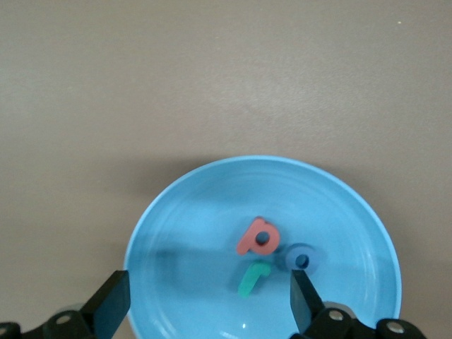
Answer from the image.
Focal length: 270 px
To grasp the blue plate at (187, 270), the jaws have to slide left.
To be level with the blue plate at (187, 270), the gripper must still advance 5 cm.
